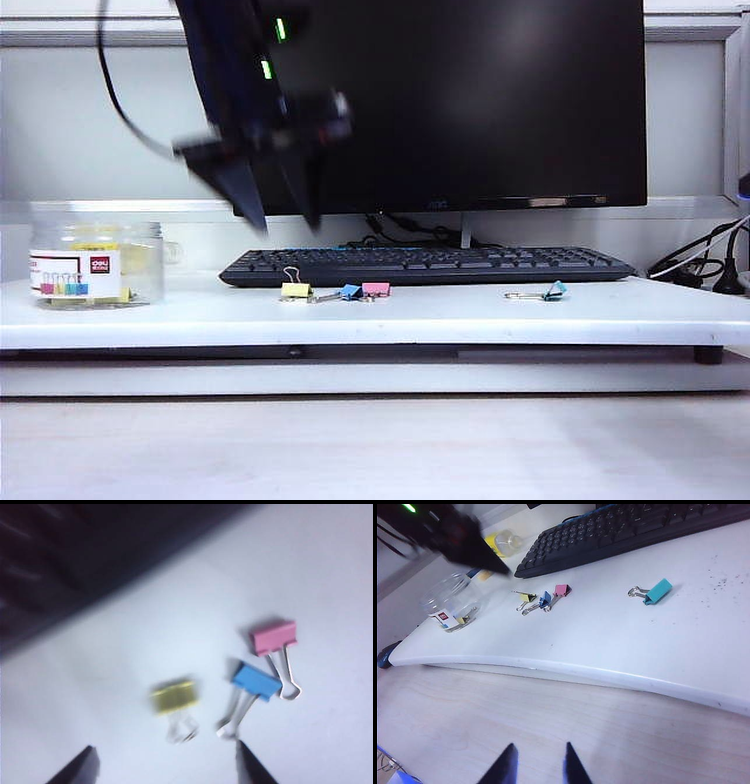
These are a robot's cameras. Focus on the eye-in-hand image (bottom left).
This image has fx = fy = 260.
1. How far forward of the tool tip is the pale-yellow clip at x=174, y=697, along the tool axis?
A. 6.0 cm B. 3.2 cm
A
